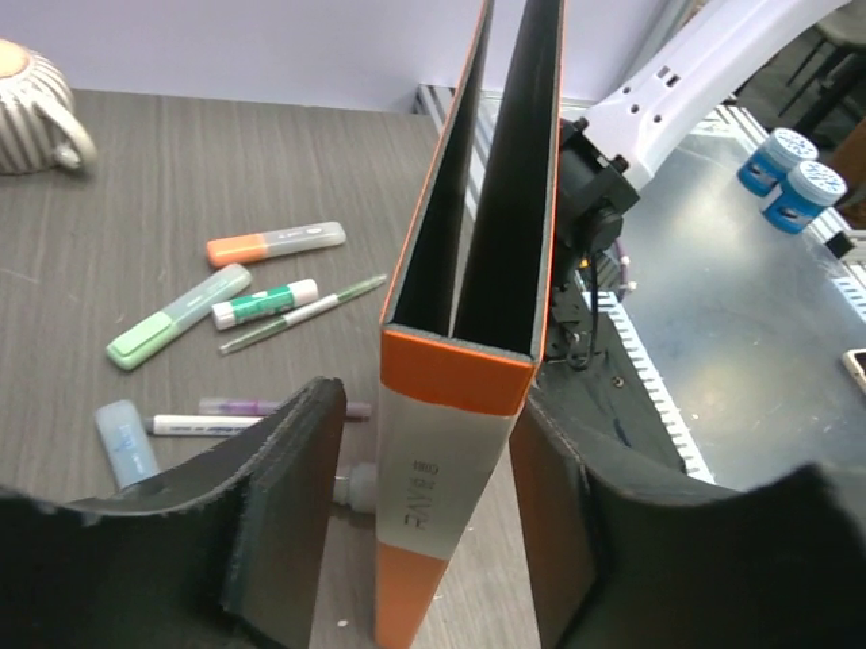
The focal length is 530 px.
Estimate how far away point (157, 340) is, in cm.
37.6
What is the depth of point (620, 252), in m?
0.58
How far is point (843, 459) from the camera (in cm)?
49.6
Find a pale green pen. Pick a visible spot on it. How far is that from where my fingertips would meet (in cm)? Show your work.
Where the fingertips would meet: pixel (422, 392), depth ≈ 14.9 cm
Pale green pen: pixel (332, 300), depth ≈ 44.1 cm
Ahead = object depth − fingertip depth = 44.1 − 14.9 = 29.2 cm
Right of the fingertips ≈ -8.1 cm
Down from the fingertips ≈ -4.0 cm
Total distance = √(ahead² + right² + down²) = √(29.2² + (-8.1)² + (-4.0)²) = 30.6 cm
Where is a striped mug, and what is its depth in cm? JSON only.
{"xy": [43, 135], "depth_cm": 42.1}
